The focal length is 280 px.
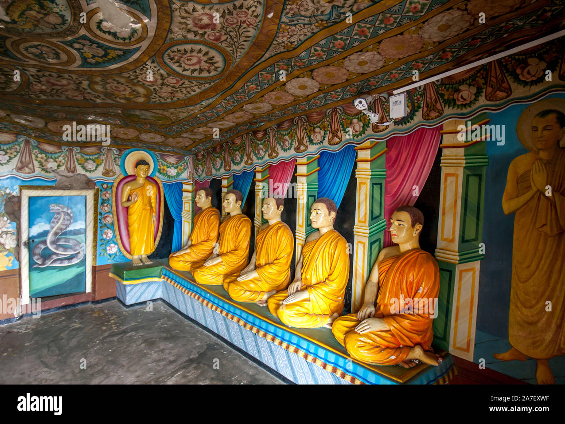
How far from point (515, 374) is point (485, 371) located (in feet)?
0.65

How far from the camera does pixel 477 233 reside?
2309 mm

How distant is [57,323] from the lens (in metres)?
4.43

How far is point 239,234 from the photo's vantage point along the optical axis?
15.0 feet

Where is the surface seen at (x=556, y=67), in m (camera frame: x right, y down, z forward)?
(1.82, -0.96, 1.87)

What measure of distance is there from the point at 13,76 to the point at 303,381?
4.12 metres

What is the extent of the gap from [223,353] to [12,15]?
3.72 metres

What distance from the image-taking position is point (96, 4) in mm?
1697

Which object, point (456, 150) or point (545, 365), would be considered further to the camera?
point (456, 150)

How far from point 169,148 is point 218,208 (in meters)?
1.59

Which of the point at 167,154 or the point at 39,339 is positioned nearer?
the point at 39,339

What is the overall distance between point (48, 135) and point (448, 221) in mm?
5780

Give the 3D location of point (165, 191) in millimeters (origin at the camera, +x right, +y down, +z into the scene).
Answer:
(-2489, -440, 6009)

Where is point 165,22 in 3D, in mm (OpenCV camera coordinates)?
(-776, -1258, 1874)

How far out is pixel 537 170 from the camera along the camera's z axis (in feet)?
6.54

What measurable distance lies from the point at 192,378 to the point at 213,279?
1.49 meters

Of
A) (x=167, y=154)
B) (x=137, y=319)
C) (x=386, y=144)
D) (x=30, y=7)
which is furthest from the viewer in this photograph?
(x=167, y=154)

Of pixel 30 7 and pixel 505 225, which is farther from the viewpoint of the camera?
pixel 505 225

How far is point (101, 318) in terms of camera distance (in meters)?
4.61

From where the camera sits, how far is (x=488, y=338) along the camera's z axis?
2242 mm

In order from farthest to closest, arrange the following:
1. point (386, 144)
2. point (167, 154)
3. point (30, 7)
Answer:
1. point (167, 154)
2. point (386, 144)
3. point (30, 7)

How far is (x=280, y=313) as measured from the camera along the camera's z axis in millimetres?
3076

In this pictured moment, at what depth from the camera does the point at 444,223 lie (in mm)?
2509
